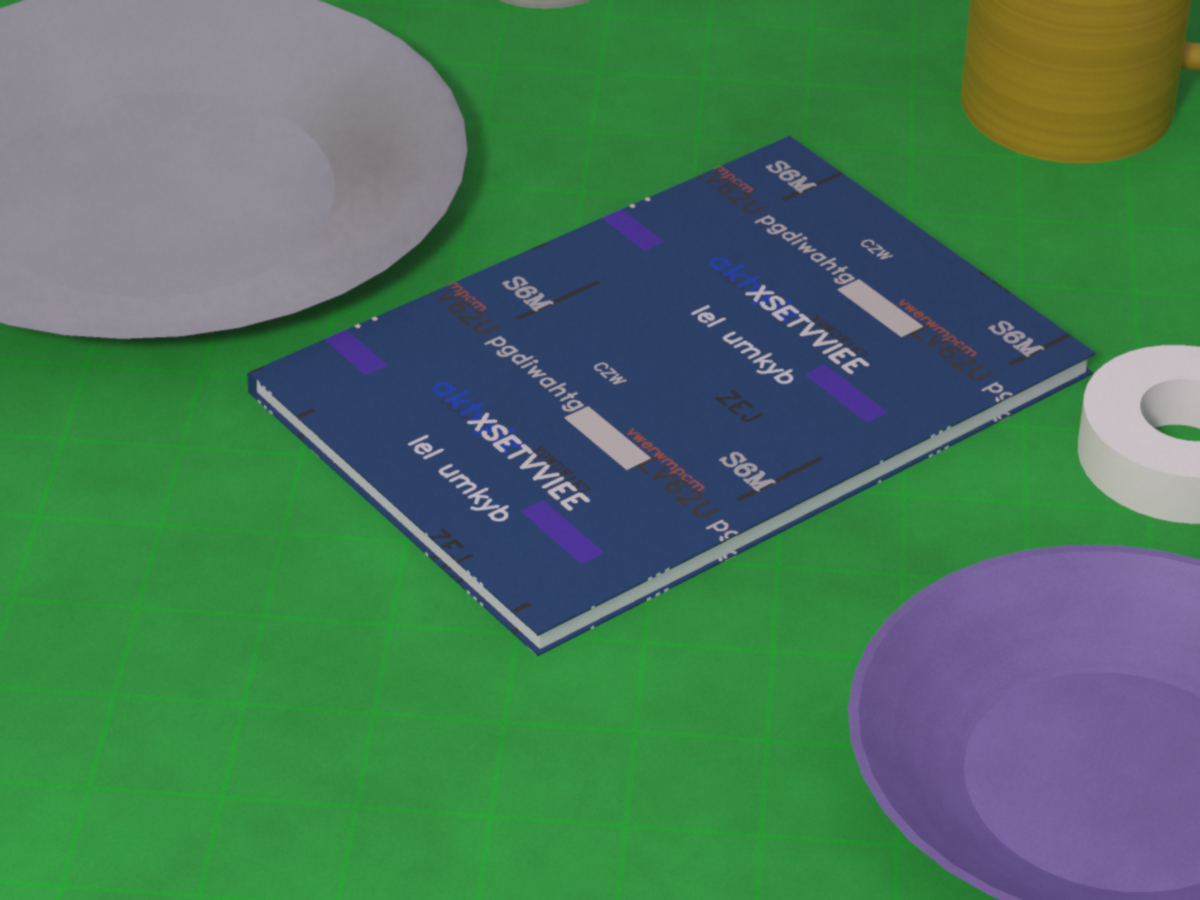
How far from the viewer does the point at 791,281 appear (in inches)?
46.59

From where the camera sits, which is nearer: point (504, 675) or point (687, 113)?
point (504, 675)

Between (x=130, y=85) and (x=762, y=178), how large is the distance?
237 millimetres

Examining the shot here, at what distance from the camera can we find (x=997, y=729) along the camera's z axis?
1.024 meters

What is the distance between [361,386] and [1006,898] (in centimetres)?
30.4

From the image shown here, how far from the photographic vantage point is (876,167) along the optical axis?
1253mm

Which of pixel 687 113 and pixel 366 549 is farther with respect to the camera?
pixel 687 113

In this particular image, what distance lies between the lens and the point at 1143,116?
1.253 m

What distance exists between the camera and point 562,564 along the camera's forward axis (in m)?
1.069

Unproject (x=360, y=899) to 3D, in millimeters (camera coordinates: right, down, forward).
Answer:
(-67, 126, 972)

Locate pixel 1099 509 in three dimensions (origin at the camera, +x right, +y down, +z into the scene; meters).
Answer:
(0.159, 0.019, 1.108)

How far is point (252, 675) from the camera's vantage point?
104.2 cm

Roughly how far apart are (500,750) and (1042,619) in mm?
169

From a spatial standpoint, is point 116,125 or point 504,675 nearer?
point 504,675

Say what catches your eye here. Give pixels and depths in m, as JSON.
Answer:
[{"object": "book", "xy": [665, 387], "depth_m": 1.137}]

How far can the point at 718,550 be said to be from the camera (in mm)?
1083

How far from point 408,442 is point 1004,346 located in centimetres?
20.4

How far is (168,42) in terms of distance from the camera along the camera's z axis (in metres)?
1.286
